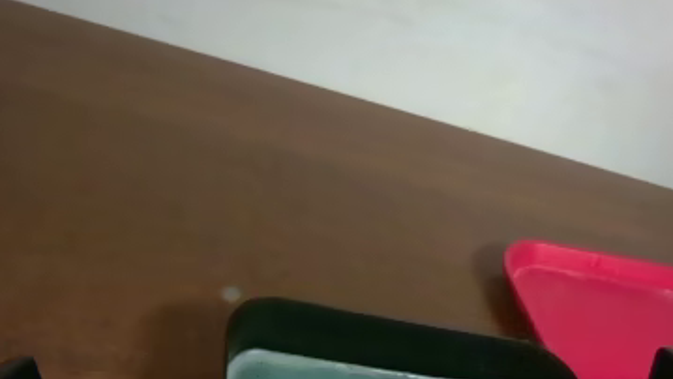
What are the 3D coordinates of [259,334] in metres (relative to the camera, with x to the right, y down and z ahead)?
(-0.037, 0.070, 0.299)

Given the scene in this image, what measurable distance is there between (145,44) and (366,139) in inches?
9.16

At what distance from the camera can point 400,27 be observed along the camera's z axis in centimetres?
61.1

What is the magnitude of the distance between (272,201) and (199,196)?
5.3 cm

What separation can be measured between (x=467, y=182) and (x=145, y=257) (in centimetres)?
32.5

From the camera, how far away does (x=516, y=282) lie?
45.1 cm

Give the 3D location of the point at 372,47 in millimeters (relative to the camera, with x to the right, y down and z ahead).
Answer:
(37, -145, 621)

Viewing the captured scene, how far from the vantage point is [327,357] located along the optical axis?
31.3 centimetres

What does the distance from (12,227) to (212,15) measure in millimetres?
326

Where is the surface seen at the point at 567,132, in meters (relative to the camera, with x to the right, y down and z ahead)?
(0.266, -0.066, 0.693)

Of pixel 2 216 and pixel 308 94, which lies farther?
pixel 308 94

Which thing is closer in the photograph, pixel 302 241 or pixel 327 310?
pixel 327 310

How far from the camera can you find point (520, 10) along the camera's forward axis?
609 mm

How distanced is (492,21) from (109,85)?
1.225 ft

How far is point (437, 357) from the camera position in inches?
12.81

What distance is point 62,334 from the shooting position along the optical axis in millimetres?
289

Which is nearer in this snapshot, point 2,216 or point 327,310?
point 327,310

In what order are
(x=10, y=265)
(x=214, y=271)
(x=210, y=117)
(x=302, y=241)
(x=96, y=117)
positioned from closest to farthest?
1. (x=10, y=265)
2. (x=214, y=271)
3. (x=302, y=241)
4. (x=96, y=117)
5. (x=210, y=117)

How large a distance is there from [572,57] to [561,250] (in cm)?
25.9

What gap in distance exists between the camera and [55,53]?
0.51 m

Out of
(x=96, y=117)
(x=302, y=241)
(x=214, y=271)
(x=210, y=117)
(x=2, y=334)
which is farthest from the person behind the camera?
(x=210, y=117)

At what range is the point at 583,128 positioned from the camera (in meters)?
0.69

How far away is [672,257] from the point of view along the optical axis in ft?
1.92
